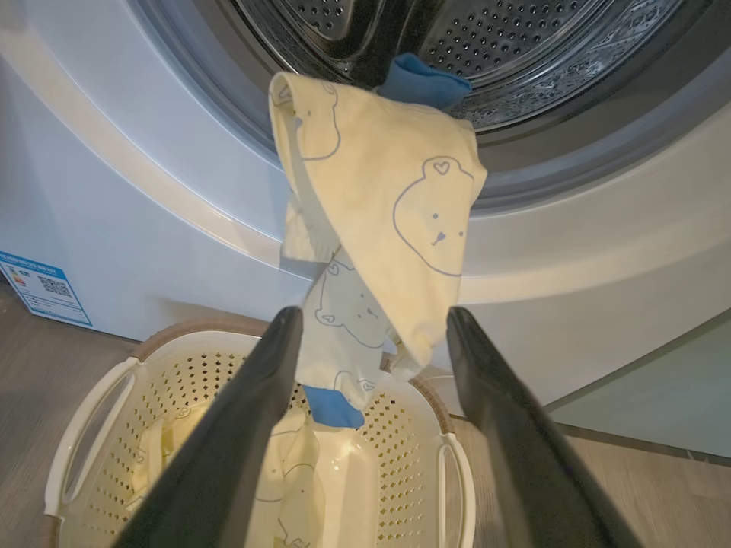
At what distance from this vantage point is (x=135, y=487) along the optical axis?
1.089 ft

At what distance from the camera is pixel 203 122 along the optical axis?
22.3 centimetres

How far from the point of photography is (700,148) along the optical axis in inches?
7.70

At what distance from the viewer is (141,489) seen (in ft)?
1.088

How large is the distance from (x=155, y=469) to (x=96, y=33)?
334 millimetres

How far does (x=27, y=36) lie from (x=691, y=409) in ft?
2.179

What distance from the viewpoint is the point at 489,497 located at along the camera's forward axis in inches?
19.29

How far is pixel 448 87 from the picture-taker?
28.1 centimetres

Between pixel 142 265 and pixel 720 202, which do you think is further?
pixel 142 265

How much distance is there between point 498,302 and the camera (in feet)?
0.958

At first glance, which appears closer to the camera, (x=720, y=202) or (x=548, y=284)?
(x=720, y=202)

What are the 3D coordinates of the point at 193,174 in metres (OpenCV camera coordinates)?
(-0.115, -0.067, 0.250)

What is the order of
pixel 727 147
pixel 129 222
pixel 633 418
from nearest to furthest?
pixel 727 147
pixel 129 222
pixel 633 418

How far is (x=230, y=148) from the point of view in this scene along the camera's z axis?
234mm

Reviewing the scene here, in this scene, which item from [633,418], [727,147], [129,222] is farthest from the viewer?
[633,418]

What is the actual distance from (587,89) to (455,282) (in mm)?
167

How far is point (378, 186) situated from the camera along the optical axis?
22.3cm

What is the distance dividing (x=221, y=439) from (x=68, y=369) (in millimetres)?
464

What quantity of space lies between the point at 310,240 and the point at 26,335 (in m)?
0.387

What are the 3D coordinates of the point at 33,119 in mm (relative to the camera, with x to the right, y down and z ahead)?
(-194, -90, 213)

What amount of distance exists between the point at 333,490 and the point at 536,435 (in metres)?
0.423

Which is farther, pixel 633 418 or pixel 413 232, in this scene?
pixel 633 418

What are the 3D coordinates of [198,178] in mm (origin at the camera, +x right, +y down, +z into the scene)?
(-113, -65, 253)
